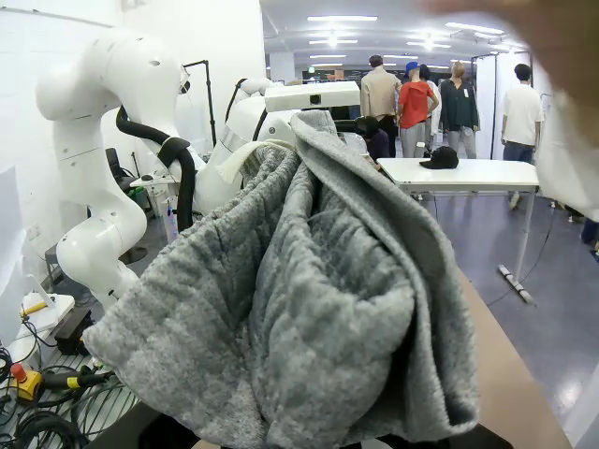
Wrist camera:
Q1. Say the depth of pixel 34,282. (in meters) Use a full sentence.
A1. In this image, the depth of pixel 34,282 is roughly 0.82 meters.

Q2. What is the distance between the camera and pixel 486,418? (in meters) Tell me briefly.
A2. The camera is separated from pixel 486,418 by 0.41 meters.

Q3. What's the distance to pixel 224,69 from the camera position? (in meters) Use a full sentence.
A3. The distance from the camera to pixel 224,69 comes out to 3.34 meters.

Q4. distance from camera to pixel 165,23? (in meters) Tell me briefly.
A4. The camera sees pixel 165,23 at a depth of 3.07 meters.

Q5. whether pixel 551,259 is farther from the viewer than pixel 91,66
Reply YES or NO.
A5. YES

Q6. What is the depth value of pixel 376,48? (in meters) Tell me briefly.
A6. The distance from the camera to pixel 376,48 is 4.60 meters.

